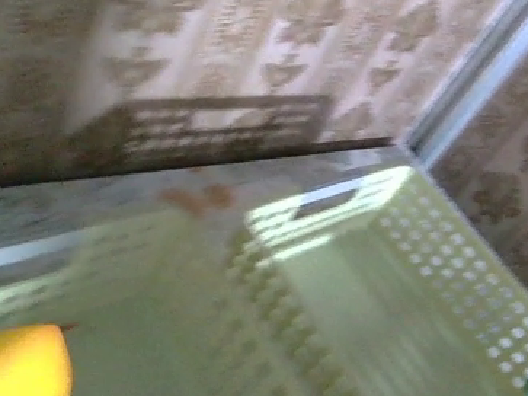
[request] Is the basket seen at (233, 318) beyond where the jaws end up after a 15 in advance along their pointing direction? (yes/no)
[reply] No.
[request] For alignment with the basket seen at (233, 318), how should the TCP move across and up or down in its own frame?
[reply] 58 mm to the left; 165 mm down.
